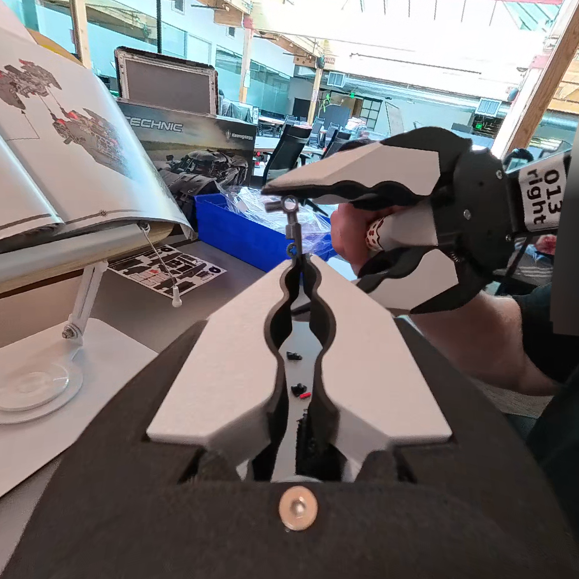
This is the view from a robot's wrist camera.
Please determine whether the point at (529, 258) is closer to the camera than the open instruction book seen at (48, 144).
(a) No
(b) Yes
a
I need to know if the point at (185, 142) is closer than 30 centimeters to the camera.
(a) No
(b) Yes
a
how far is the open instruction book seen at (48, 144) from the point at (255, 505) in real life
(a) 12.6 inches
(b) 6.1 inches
a
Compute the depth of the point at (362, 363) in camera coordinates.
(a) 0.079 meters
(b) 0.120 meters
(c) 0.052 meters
a
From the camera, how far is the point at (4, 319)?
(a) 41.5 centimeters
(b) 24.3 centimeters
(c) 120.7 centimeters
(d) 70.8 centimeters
a
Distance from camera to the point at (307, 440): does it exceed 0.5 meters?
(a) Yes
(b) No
b
